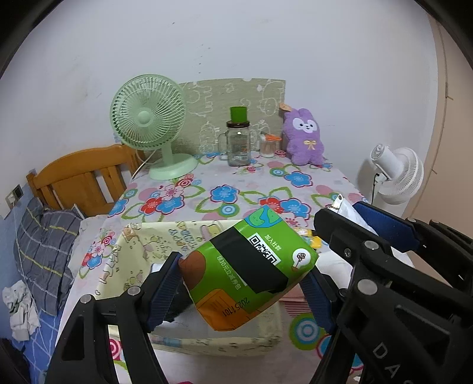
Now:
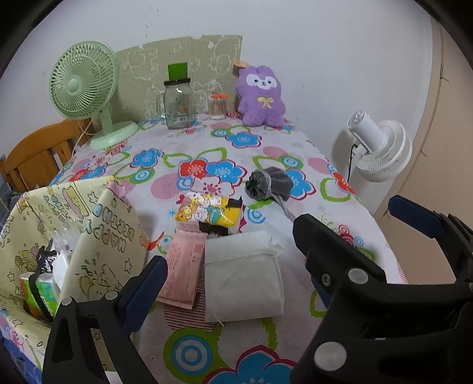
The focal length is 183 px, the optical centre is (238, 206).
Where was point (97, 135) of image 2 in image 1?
[155, 164]
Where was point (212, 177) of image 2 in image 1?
[288, 213]
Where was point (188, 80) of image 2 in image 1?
[248, 123]
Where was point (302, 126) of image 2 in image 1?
[334, 160]
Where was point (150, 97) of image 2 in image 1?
[204, 133]
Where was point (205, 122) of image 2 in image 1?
[259, 160]
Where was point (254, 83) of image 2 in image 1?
[300, 127]
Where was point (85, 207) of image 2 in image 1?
hidden
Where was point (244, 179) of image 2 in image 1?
[311, 214]
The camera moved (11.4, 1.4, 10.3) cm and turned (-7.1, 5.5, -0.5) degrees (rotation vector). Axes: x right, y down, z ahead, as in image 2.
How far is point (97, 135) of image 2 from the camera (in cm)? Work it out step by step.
Same point in image 1: (155, 164)
Lens distortion: too large to triangulate
Depth by eye ~ 41.9 cm
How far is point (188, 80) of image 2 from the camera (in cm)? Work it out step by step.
Same point in image 1: (248, 123)
Lens distortion: too large to triangulate
Depth by eye ~ 37.0 cm
